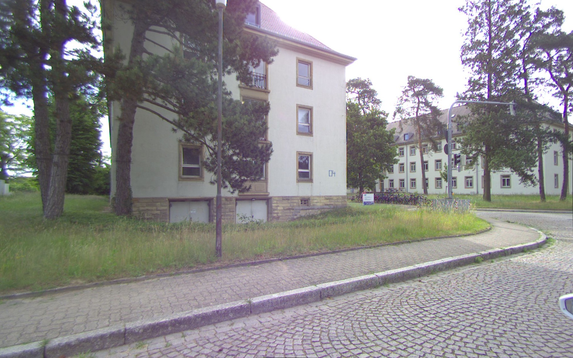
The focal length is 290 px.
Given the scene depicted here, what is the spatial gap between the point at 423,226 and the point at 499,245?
7.39 feet

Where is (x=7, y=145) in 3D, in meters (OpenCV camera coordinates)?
(-65.85, -8.05, 68.70)

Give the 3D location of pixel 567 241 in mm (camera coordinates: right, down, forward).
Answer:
(8432, 1749, 8883)

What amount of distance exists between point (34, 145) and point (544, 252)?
58.7 ft

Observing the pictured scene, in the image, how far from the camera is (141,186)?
16.7 m

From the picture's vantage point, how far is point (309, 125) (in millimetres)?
22887

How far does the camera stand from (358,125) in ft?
131

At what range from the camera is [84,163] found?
43.5 meters

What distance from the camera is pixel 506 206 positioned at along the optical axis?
24.4m

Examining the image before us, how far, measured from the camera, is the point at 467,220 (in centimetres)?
1129

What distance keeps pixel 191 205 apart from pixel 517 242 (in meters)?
16.2

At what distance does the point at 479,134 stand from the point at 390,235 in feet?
78.7

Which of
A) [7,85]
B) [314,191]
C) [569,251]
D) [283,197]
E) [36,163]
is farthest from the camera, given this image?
[314,191]

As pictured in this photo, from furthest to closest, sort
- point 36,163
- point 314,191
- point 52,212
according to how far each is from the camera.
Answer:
point 314,191 → point 36,163 → point 52,212

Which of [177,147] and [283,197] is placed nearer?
[177,147]

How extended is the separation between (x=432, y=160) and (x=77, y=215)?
62.5m

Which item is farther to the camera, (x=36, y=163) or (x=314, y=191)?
(x=314, y=191)

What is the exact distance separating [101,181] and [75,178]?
119 ft

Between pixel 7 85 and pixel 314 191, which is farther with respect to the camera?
pixel 314 191

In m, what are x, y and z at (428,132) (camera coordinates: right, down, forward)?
(24.85, -8.24, 52.16)

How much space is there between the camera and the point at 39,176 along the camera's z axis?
1207cm

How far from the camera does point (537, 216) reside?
16.4 meters

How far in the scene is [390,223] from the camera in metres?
9.14
